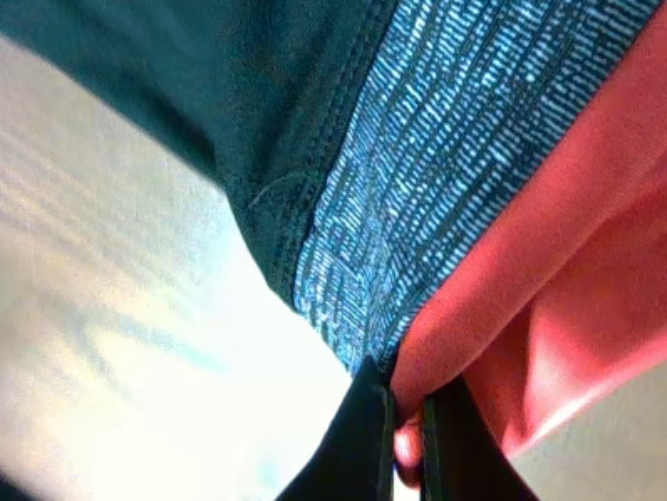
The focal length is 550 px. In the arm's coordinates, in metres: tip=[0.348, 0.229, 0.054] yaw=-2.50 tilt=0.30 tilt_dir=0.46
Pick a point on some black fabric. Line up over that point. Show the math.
Black fabric: at (205, 4)
Going straight down, the gripper lands at: (479, 238)
Error right in the image: about -0.080 m
Error up in the image: about 0.062 m
Image right, in the arm's axes = (cos(yaw), sin(yaw)) = (cos(-2.50), sin(-2.50)) = (-0.801, -0.598)
Image up, in the arm's axes = (-sin(yaw), cos(yaw)) = (0.598, -0.801)
Move = error right * image right + error up * image up = -0.080 * (-0.801, -0.598) + 0.062 * (0.598, -0.801) = (0.101, -0.002) m
Target = tip + move = (0.348, 0.229) + (0.101, -0.002) = (0.449, 0.227) m
Length of the move = sqrt(0.101^2 + (-0.002)^2) = 0.101 m
Lined up to begin with (within 0.02 m)? 0.101 >= 0.02, so no
